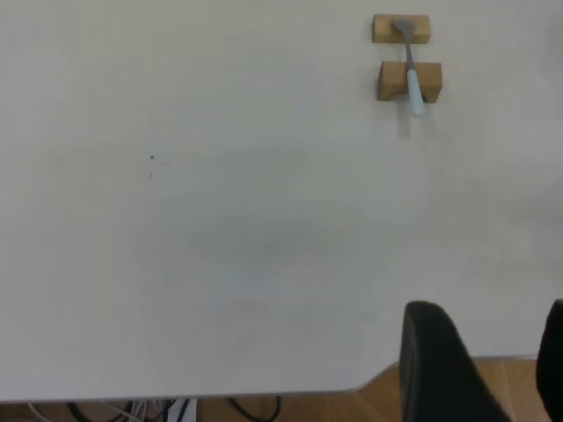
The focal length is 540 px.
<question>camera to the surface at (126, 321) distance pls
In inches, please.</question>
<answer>18.7</answer>
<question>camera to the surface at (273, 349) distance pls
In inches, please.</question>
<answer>18.2</answer>
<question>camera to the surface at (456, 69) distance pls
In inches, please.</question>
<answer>23.6</answer>
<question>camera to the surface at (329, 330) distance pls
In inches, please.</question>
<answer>18.5</answer>
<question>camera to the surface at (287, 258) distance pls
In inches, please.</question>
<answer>19.7</answer>
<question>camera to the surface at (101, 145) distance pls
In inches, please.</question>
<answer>21.9</answer>
